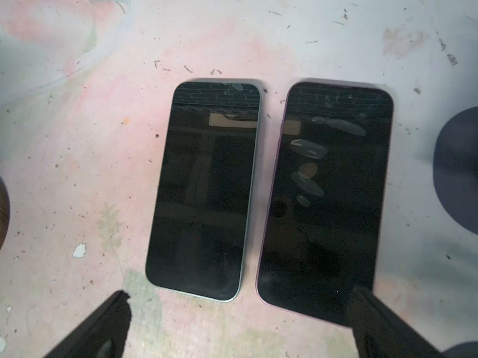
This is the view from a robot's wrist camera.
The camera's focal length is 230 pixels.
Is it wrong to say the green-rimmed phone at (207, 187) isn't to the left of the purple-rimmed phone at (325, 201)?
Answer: yes
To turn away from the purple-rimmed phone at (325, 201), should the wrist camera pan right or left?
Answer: left
